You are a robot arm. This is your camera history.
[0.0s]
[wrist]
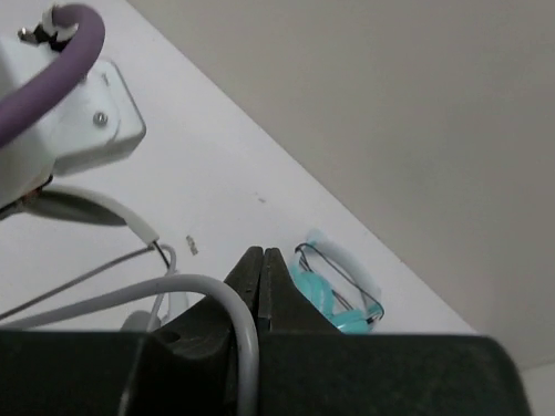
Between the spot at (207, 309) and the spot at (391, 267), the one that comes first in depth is the spot at (207, 309).
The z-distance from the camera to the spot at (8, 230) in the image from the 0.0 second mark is 50.9 centimetres.
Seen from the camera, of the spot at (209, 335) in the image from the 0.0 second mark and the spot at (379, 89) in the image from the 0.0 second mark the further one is the spot at (379, 89) in the image from the 0.0 second mark.
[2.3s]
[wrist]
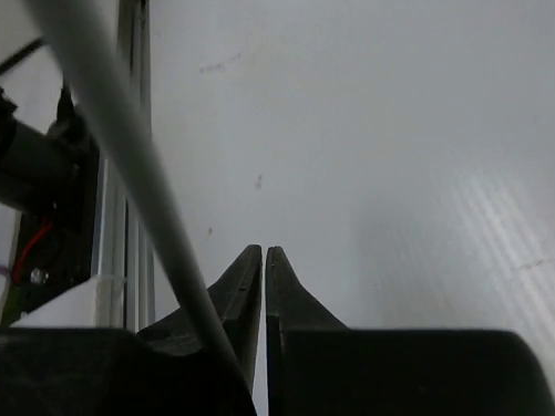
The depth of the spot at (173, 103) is 33.6 centimetres.
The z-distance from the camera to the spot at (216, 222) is 25.2 centimetres.
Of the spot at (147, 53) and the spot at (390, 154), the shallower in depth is the spot at (390, 154).
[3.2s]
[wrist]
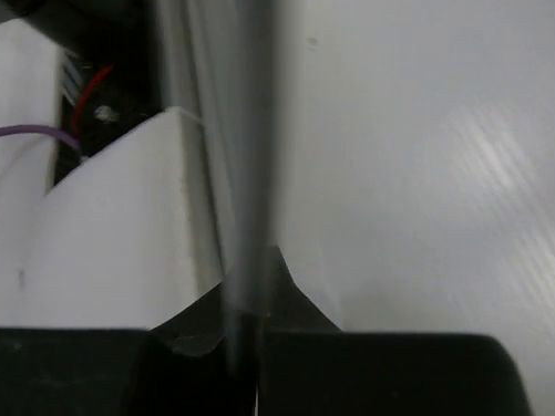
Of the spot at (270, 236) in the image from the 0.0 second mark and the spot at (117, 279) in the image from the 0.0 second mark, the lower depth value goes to the spot at (117, 279) in the image from the 0.0 second mark.
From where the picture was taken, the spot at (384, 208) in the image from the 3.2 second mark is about 17.6 centimetres away.
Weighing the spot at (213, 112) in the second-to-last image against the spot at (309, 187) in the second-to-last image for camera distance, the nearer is the spot at (309, 187) in the second-to-last image.
